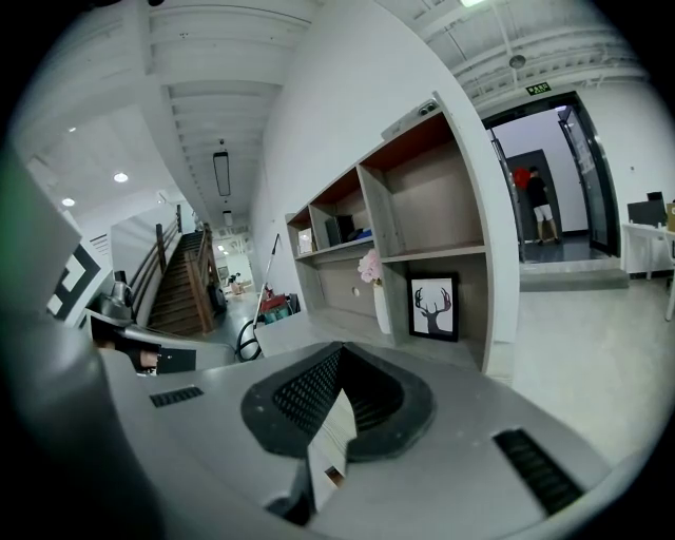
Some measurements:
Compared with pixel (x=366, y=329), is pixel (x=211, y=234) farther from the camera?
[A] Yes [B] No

[A]

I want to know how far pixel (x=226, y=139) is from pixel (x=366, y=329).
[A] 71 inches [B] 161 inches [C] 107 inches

[C]

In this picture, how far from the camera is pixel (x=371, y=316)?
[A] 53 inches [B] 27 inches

[B]

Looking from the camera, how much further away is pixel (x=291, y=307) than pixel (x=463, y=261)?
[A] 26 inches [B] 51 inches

[B]

